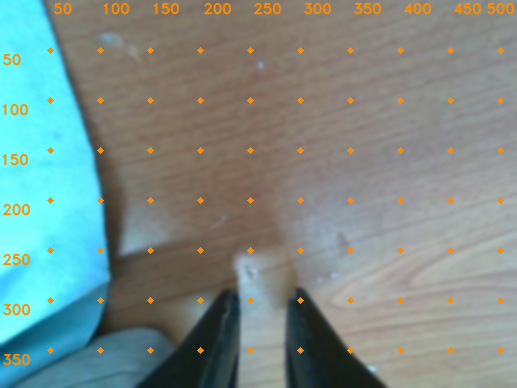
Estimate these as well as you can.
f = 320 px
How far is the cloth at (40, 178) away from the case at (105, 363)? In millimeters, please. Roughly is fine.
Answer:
49 mm
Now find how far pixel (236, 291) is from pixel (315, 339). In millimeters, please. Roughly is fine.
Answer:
36 mm
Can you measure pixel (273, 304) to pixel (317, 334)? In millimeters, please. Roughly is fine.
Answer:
34 mm
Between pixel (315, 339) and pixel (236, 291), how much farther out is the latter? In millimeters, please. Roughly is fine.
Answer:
31 mm
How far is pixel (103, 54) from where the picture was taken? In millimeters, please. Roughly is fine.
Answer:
66 mm
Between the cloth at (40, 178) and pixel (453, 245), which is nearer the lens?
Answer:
the cloth at (40, 178)
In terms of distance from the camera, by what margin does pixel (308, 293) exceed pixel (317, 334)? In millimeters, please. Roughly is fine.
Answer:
32 mm
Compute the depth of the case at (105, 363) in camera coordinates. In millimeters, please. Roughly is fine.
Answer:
79 mm
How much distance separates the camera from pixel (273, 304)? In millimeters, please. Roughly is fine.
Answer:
98 mm
